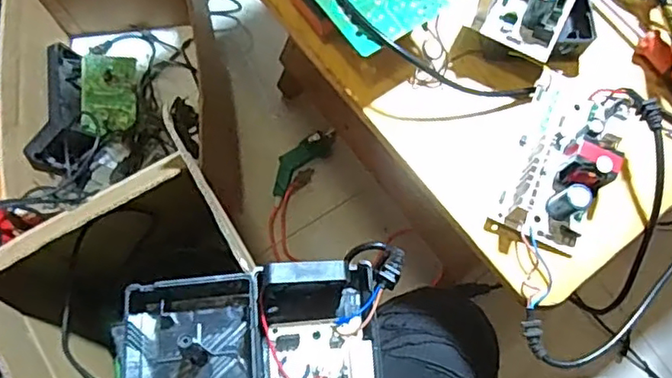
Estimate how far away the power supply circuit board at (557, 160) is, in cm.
40.0
